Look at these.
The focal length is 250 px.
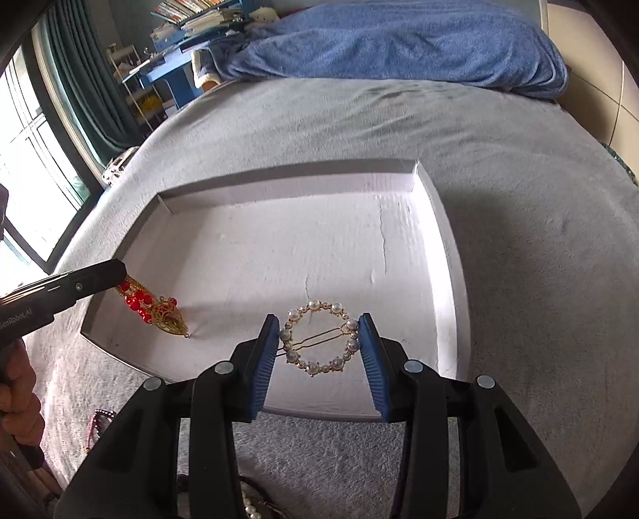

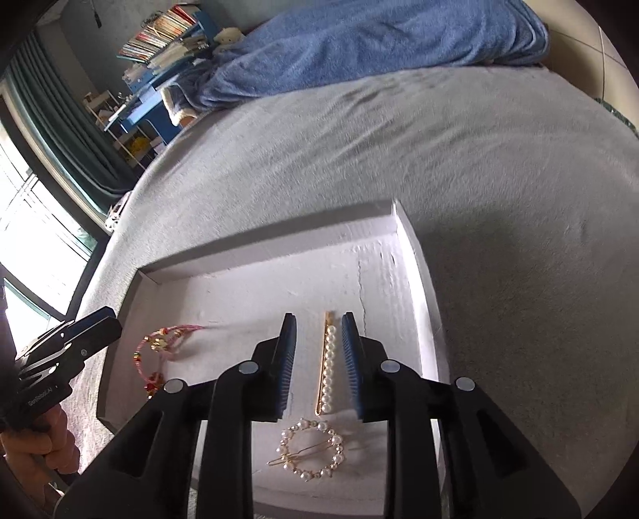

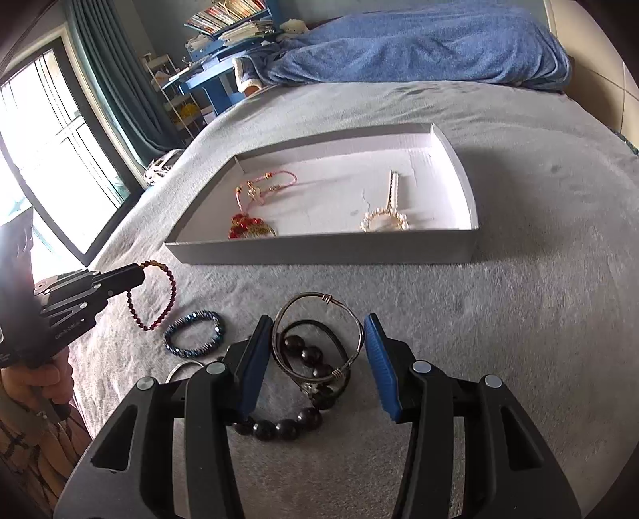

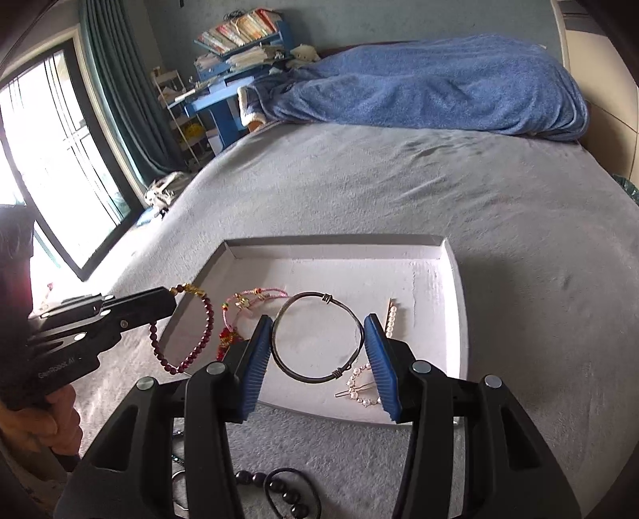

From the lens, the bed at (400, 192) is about 15 inches away.
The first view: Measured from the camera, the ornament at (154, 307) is 6 inches away.
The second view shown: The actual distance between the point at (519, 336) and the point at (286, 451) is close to 6 inches.
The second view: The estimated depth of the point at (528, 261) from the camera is 5 inches.
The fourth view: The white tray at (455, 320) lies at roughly 7 inches from the camera.
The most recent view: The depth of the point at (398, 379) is 3 inches.
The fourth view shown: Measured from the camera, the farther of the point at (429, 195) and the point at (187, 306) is the point at (429, 195).
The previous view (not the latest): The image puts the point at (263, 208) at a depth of 11 inches.
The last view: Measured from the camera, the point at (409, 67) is 27 inches away.
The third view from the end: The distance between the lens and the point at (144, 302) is 9 inches.
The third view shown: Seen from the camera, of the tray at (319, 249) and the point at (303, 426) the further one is the tray at (319, 249).
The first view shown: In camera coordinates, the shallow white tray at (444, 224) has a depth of 6 inches.
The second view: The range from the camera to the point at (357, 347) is 4 inches.
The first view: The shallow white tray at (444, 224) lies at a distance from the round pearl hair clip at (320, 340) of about 4 inches.
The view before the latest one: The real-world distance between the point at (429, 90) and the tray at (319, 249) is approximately 23 inches.
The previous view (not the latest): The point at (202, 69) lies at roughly 44 inches from the camera.
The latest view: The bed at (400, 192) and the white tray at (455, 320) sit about 10 inches from each other.
